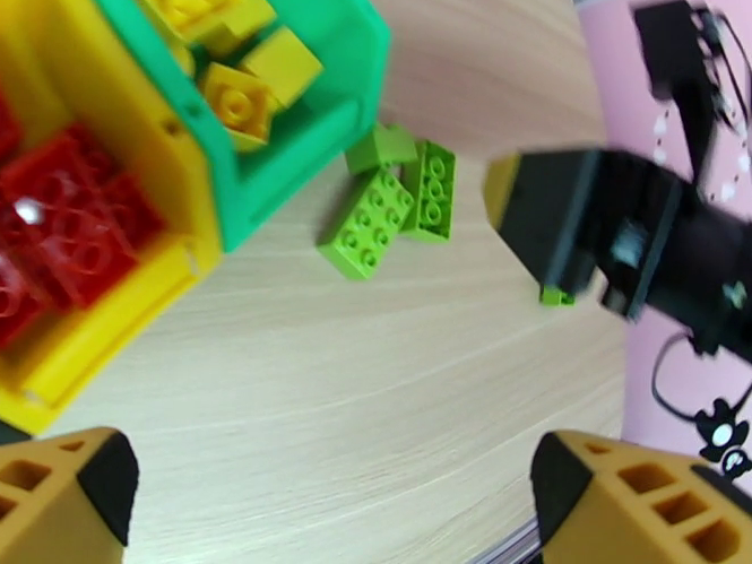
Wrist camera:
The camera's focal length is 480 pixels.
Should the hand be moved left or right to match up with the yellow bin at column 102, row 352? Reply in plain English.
From the hand's current position, the yellow bin at column 102, row 352 is to the left.
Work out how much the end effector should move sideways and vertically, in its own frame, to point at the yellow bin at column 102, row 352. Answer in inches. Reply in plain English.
The sideways and vertical offset from the gripper's axis to the yellow bin at column 102, row 352 is 3.8 in to the left and 1.6 in down.
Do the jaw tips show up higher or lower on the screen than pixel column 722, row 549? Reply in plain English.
In the picture, the jaw tips appear higher than pixel column 722, row 549.
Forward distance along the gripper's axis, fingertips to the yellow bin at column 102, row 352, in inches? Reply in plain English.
Along where the gripper points, the separation between its tips and the yellow bin at column 102, row 352 is 2.9 in.
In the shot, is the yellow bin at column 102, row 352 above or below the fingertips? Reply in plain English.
In the shot, the yellow bin at column 102, row 352 is above the fingertips.
